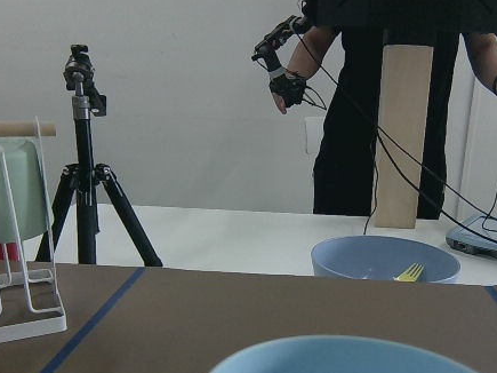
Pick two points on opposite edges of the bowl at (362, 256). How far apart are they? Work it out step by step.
True size ≈ 19.6 cm
Opposite edges: (311, 254), (457, 261)
Size in the image = √((457 − 311)² + (261 − 254)²) = 146 px
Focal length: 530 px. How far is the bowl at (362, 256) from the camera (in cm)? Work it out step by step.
Distance = focal length × true size / size in the image = 530 × 19.6 / 146 = 71.2 cm
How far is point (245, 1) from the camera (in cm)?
226.4
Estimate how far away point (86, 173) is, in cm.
73.8
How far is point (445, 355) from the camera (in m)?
0.451
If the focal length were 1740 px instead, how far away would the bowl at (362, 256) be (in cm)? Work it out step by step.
Distance = focal length × true size / size in the image = 1740 × 19.6 / 146 = 233.6 cm
